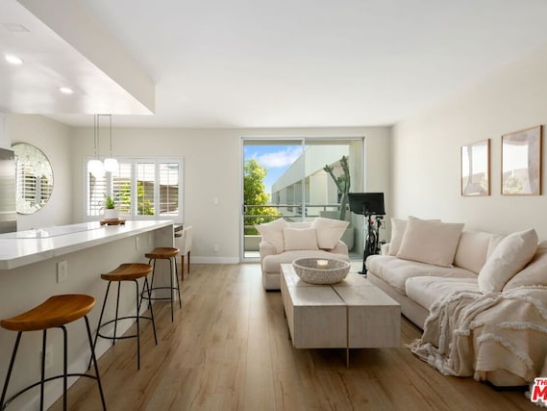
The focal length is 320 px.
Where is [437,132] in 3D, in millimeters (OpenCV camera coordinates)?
(2281, -1014, 4447)

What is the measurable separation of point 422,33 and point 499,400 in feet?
8.86

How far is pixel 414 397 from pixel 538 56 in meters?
3.05

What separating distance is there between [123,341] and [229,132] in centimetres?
423

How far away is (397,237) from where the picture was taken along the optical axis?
4080 mm

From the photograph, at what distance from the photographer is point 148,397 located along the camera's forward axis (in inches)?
74.8

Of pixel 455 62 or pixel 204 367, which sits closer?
pixel 204 367

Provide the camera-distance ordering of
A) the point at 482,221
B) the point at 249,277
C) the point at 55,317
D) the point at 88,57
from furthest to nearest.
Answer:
the point at 249,277
the point at 482,221
the point at 88,57
the point at 55,317

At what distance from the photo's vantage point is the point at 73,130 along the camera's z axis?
5995 millimetres

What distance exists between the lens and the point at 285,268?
3472 millimetres

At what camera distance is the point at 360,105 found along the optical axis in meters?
4.64

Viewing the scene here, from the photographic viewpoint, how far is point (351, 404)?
72.4 inches

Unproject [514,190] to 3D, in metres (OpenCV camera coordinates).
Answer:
(2.33, -0.15, 3.11)

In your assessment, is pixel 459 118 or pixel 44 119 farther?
pixel 44 119

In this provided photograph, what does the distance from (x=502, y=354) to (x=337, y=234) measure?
2828mm

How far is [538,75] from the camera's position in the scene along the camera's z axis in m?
2.85

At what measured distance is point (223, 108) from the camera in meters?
4.73

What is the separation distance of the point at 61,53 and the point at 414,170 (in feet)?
15.6

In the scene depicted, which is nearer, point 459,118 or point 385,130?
point 459,118

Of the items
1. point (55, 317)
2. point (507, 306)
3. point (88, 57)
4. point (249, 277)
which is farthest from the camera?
point (249, 277)

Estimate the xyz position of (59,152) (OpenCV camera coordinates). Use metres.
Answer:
(-3.80, -0.94, 5.60)

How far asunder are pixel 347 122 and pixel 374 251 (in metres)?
2.28

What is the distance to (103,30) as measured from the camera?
101 inches
